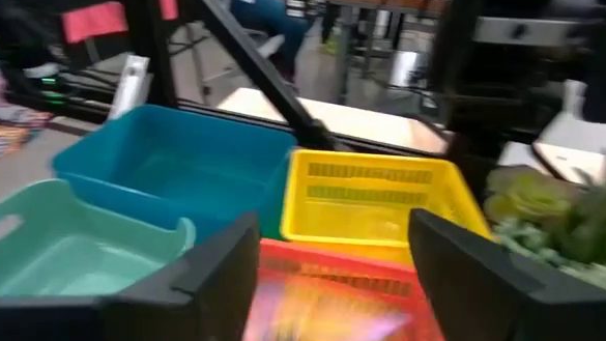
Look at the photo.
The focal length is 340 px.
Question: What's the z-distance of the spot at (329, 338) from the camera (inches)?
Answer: 8.3 in

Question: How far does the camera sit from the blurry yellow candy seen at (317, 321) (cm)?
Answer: 21.6 cm

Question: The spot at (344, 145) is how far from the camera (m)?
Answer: 0.377 m

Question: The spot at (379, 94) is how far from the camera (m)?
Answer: 2.286 m

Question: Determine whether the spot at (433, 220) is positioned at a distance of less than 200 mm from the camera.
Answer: yes

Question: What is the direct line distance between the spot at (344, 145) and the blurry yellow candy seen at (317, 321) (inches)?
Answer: 8.2 in

